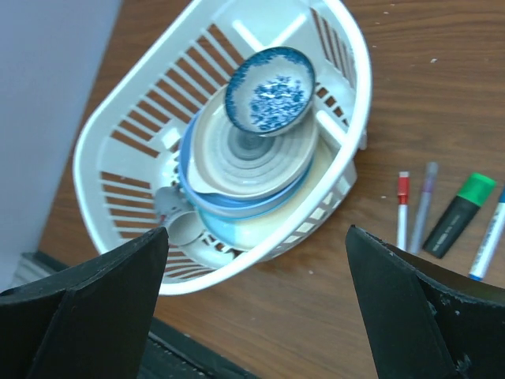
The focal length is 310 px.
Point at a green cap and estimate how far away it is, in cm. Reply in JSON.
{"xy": [476, 189], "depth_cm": 34.4}
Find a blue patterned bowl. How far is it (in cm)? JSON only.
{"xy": [271, 88], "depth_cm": 42.2}
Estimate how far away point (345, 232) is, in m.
0.42
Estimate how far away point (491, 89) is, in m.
0.37
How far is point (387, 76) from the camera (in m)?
0.43
